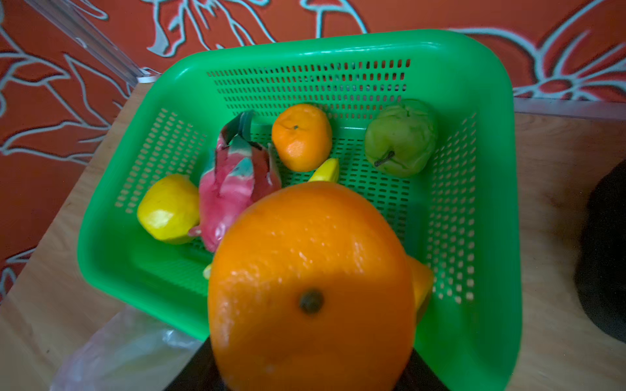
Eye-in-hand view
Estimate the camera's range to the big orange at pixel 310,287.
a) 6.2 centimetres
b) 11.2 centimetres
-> a) 6.2 centimetres
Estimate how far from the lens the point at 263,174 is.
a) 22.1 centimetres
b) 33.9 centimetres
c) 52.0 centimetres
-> a) 22.1 centimetres
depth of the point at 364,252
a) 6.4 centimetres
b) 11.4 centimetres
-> a) 6.4 centimetres
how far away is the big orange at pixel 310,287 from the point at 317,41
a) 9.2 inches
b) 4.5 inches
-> a) 9.2 inches
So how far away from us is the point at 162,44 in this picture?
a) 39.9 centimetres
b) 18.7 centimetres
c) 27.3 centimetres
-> a) 39.9 centimetres
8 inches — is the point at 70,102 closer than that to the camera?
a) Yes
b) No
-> b) No
